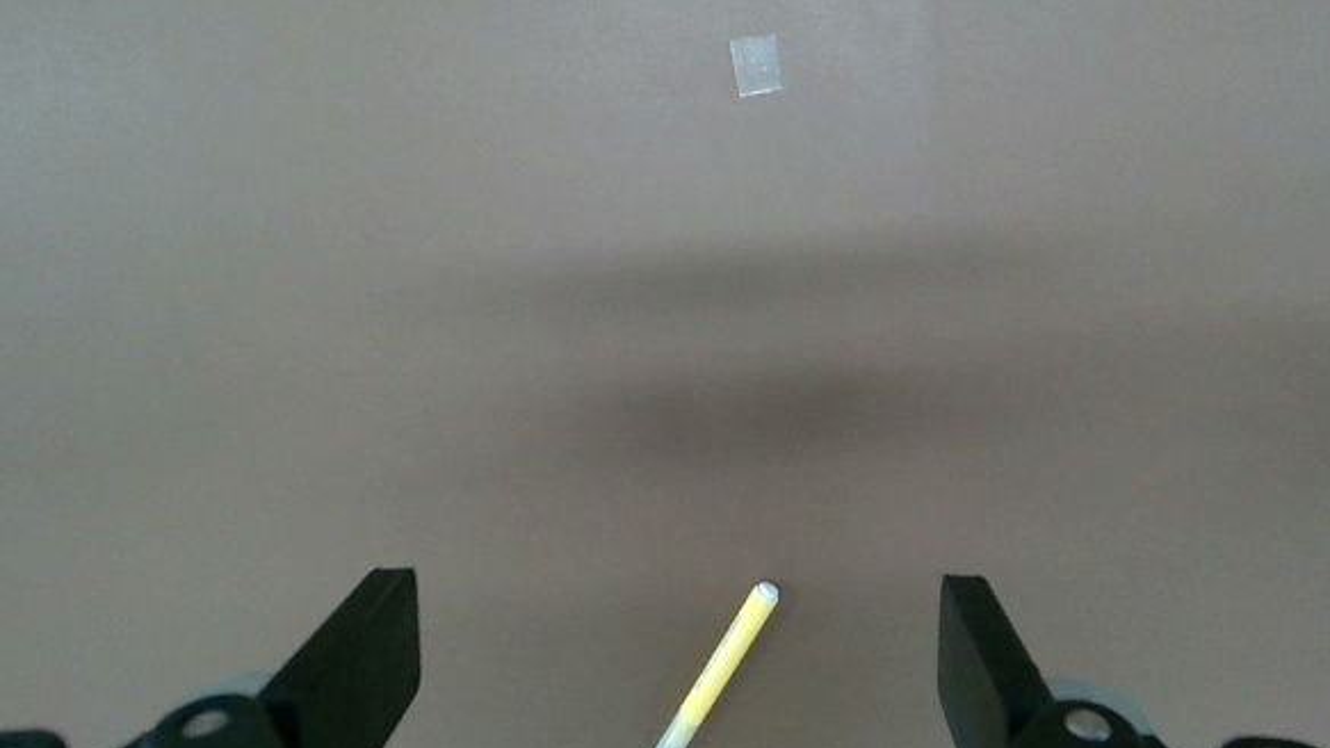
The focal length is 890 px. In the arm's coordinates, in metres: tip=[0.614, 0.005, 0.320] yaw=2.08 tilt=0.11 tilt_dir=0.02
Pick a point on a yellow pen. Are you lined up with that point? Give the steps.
Yellow pen: pixel (763, 600)
Going straight down, the gripper lands at: (747, 264)
Gap right in the image ≈ 0.006 m
Gap up in the image ≈ -0.195 m
Image right, in the arm's axes = (cos(yaw), sin(yaw)) = (cos(2.08), sin(2.08)) = (-0.487, 0.873)
Image up, in the arm's axes = (-sin(yaw), cos(yaw)) = (-0.873, -0.487)
Move = gap right × image right + gap up × image up = 0.006 × (-0.487, 0.873) + (-0.195) × (-0.873, -0.487) = (0.167, 0.100) m
New position = tip + move = (0.614, 0.005) + (0.167, 0.100) = (0.781, 0.105) m
Length of the move = √(0.167² + 0.100²) = 0.195 m
Lined up (within 0.02 m)? 0.195 ≥ 0.02, so no
